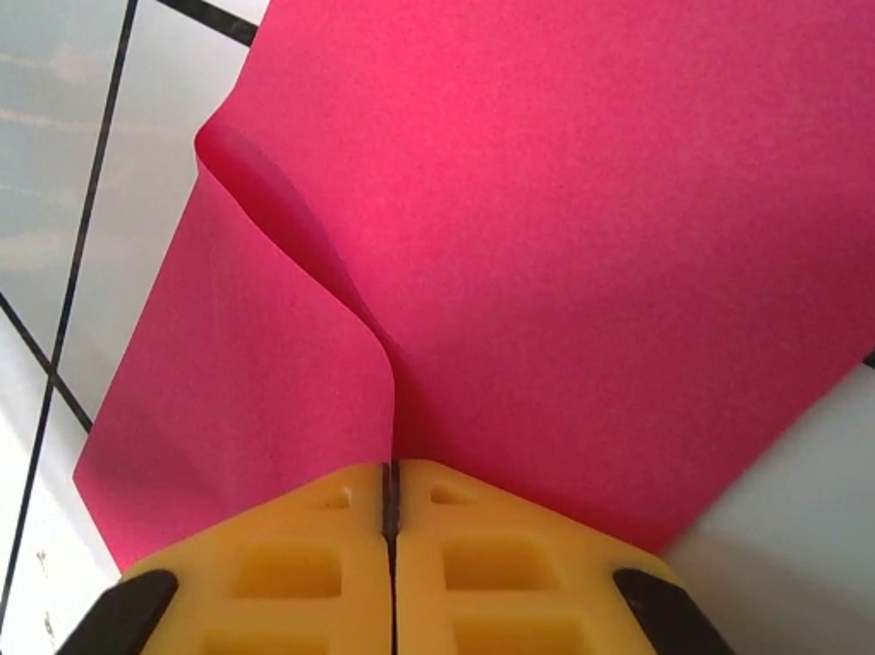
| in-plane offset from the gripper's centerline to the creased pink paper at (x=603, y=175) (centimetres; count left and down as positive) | -2.3, -4.6 |
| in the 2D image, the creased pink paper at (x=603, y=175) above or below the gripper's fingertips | above |
